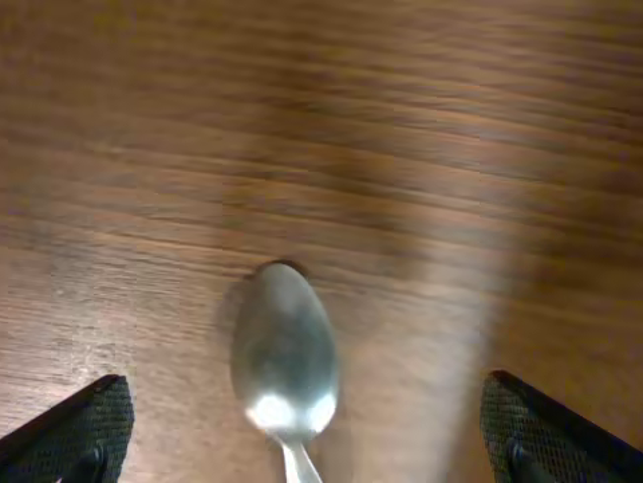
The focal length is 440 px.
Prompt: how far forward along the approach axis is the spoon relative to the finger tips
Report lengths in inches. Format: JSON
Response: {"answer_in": 0.6}

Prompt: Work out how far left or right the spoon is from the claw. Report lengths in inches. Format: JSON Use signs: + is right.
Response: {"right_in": -0.2}

